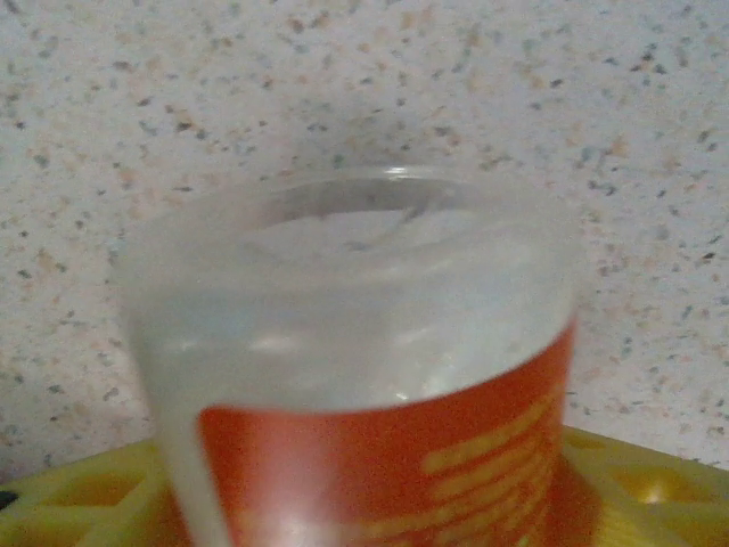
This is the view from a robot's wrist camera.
How far do you reckon point column 147, row 478 is from the orange label at column 365, row 462?
1.5 inches

From where the camera sits, does the orange label at column 365, row 462 lie nearer than point column 694, row 401?
Yep

which is nearer, point column 423, row 198 or point column 645, row 454
Point column 645, row 454

